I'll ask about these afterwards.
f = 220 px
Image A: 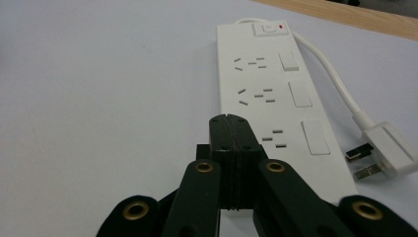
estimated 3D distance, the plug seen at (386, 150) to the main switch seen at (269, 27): 17 centimetres
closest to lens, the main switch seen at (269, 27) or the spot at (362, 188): The spot at (362, 188)
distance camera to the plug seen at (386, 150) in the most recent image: 15 centimetres
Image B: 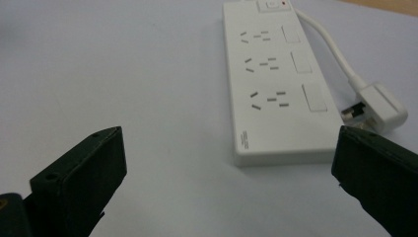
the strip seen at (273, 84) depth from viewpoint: 19 centimetres
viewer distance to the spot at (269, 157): 17 centimetres
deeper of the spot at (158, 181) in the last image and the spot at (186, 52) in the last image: The spot at (186, 52) in the last image
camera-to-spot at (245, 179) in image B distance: 17 centimetres
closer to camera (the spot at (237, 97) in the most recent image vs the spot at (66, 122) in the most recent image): The spot at (237, 97) in the most recent image
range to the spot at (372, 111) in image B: 17 centimetres
